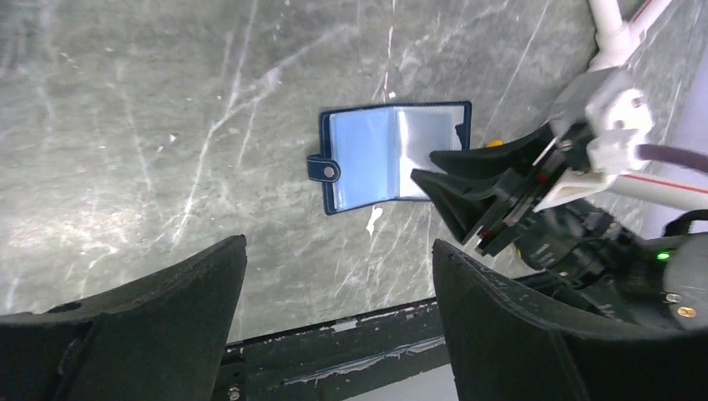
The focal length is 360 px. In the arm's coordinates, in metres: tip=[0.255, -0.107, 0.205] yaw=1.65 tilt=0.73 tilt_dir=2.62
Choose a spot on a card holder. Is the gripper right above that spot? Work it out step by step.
Card holder: pixel (379, 139)
Where the gripper would land: (244, 161)
Gap right in the image ≈ 0.132 m
Gap up in the image ≈ 0.014 m
Image right, in the arm's axes = (cos(yaw), sin(yaw)) = (cos(1.65), sin(1.65)) = (-0.079, 0.997)
Image up, in the arm's axes = (-sin(yaw), cos(yaw)) = (-0.997, -0.079)
Move = gap right × image right + gap up × image up = 0.132 × (-0.079, 0.997) + 0.014 × (-0.997, -0.079) = (-0.024, 0.130) m
Goal = tip + move = (0.255, -0.107) + (-0.024, 0.130) = (0.231, 0.023) m
Length of the move = √((-0.024)² + 0.130²) = 0.132 m
Lined up (within 0.02 m)? 0.132 ≥ 0.02, so no
